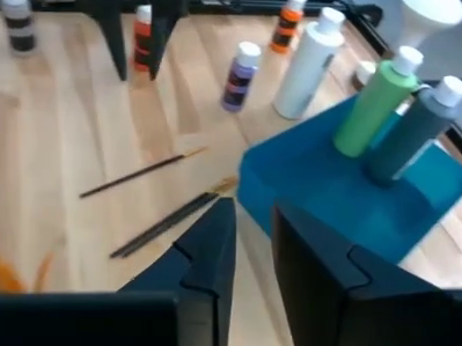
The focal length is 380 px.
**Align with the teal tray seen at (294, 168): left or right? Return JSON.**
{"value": "right"}

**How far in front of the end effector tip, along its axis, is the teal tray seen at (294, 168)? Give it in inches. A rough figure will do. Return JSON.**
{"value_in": 14}

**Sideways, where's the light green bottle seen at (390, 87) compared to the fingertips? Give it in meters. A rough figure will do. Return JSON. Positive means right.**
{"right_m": 0.18}

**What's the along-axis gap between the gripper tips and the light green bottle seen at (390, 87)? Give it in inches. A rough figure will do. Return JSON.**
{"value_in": 13}

